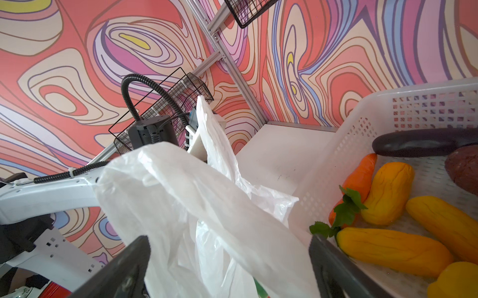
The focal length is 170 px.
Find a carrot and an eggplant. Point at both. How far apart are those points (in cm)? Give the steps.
Carrot: at (357, 181), depth ~ 30.1 cm
Eggplant: at (427, 138), depth ~ 29.9 cm
Gap in the image plane ~ 14.3 cm
Depth gap = 30.1 - 29.9 = 0.2 cm
Distance = sqrt(gap in the image plane**2 + depth gap**2) = sqrt(14.3**2 + 0.2**2) = 14.3 cm
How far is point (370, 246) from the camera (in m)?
0.249
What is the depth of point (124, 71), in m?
0.624
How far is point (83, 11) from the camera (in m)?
0.551
